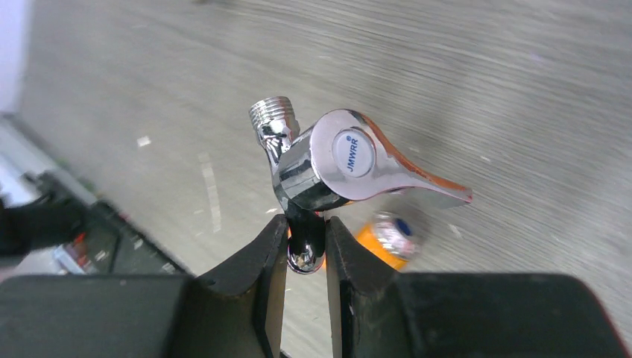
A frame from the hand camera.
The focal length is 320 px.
Prompt: What's the camera depth reading for pixel (225, 64)? [inches]
Response: 11.7 inches

Prompt: What's the camera depth reading for pixel (333, 83)? [inches]
Response: 9.7 inches

Prompt: What's the camera depth reading for pixel (103, 95)? [inches]
Response: 15.6 inches

